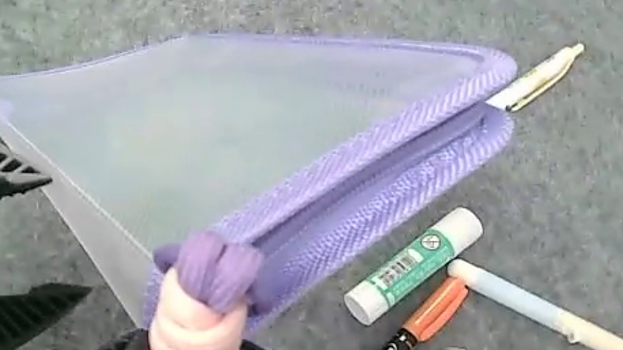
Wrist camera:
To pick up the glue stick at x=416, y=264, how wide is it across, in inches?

0.8 inches

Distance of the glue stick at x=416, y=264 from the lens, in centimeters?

32.2 centimeters

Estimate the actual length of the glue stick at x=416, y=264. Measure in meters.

0.086 meters

